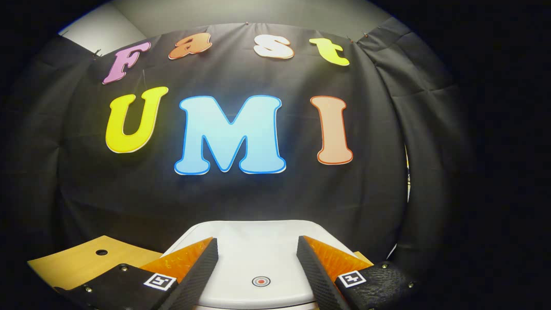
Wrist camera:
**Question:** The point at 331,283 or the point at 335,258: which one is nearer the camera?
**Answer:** point at 331,283

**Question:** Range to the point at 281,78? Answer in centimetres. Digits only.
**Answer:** 56.7

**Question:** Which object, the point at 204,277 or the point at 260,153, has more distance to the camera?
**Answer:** point at 260,153

